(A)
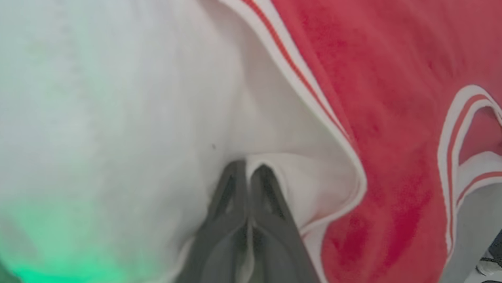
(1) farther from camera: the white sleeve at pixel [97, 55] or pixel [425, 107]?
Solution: pixel [425, 107]
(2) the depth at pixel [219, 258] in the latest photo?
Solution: about 6.6 centimeters
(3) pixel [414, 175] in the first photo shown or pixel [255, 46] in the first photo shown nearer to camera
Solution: pixel [255, 46] in the first photo shown
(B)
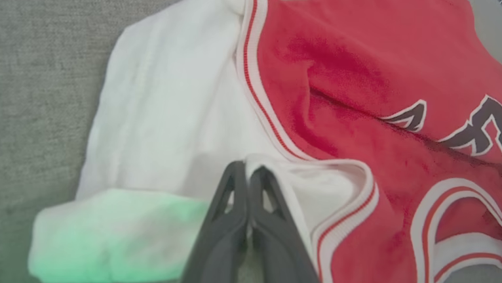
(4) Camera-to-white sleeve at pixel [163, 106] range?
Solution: about 11.8 centimeters
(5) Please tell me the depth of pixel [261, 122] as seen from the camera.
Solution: about 13.9 centimeters
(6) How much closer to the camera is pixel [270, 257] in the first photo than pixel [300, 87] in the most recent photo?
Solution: 8.8 centimeters
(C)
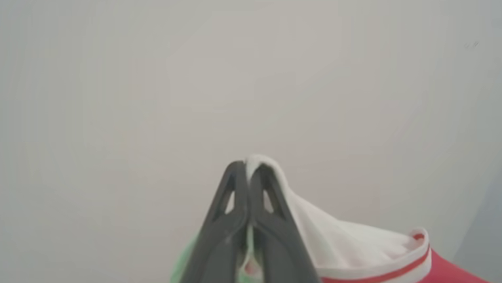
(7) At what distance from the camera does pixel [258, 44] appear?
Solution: about 34.7 centimeters
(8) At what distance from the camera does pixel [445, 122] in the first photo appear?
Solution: about 15.4 centimeters
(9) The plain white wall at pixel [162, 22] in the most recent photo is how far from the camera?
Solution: about 30.2 centimeters
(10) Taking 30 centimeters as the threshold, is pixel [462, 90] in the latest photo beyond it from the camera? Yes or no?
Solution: yes
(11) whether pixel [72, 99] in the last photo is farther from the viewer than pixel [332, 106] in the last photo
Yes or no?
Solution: no
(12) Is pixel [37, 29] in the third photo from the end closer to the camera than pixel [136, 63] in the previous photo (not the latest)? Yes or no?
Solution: yes
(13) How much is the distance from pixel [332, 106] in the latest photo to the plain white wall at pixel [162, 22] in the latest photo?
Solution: about 22.8 centimeters
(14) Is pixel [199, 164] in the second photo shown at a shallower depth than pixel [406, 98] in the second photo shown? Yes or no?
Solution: yes
